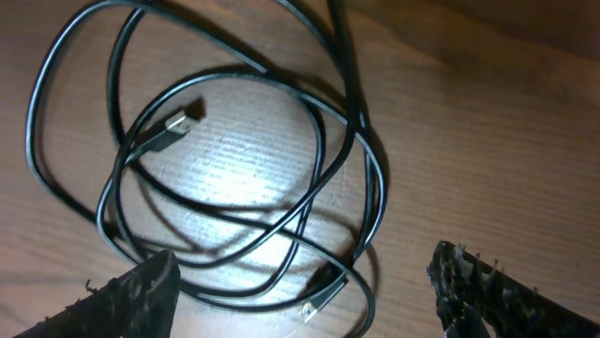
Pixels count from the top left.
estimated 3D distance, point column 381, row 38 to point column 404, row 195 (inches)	3.2
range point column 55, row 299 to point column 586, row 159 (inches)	13.4
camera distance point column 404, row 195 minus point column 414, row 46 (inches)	1.0
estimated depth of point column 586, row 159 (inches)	6.0
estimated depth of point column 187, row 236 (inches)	7.4
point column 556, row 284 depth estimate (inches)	6.9
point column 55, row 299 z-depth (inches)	8.5
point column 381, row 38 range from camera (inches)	5.6
